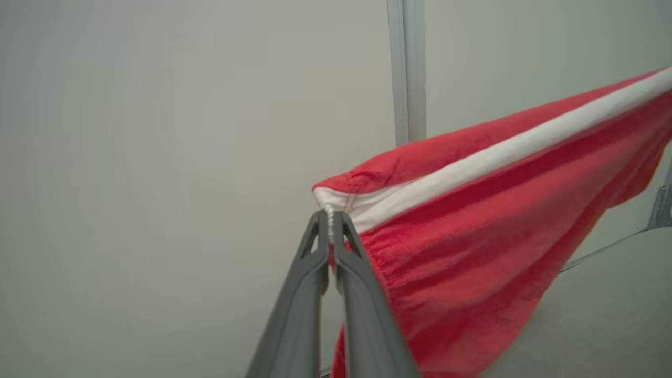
Estimate the distance from the camera to the spot at x=138, y=355. Report lengths in centimetres. Digits only.

40.7

Is the spot at x=494, y=107 less than 70 cm away from where the picture was taken? Return a boolean.

True

What's the straight distance from the spot at x=297, y=208 over to the spot at x=256, y=120 (centimetres)? Digits only.

15.4

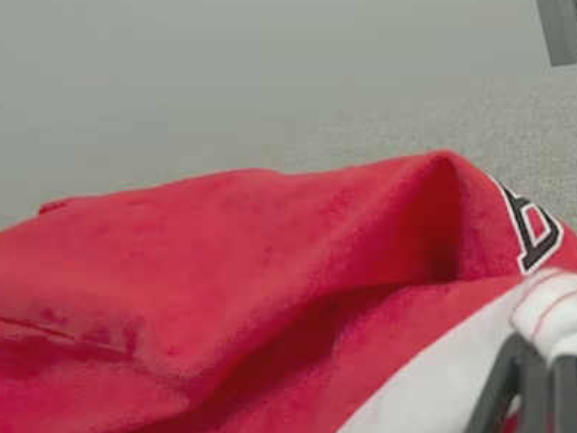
Estimate the distance from the camera to the spot at x=529, y=165. Report lengths in centimetres. Digits only.

28.1

Is the spot at x=26, y=423 less than 10 cm away from where the picture was taken? Return a boolean.

False

What's the straight distance from the spot at x=381, y=94 over to the spot at x=95, y=34 (centimetres)? Digits only.

28.9

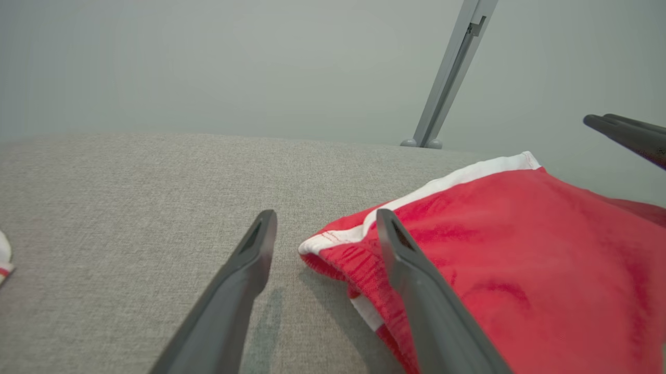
Estimate the distance from the camera to the spot at x=196, y=194. Report lengths in centimetres. Digits only.

19.6

Is the spot at x=304, y=200 less than 30 cm away from where the picture was taken? Return a boolean.

True

What's the straight distance from the spot at x=128, y=223 over to the spot at x=196, y=194 (centimetres)? Digits only.

4.8

